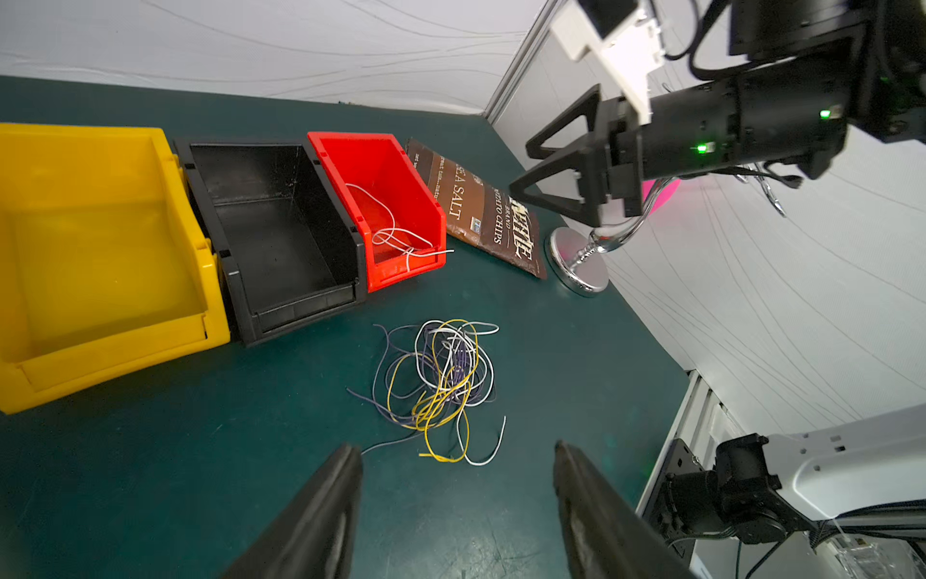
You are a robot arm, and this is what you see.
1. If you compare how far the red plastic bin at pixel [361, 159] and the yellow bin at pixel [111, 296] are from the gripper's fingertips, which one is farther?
The red plastic bin.
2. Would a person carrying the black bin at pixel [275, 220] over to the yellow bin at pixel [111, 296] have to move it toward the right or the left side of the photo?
Left.
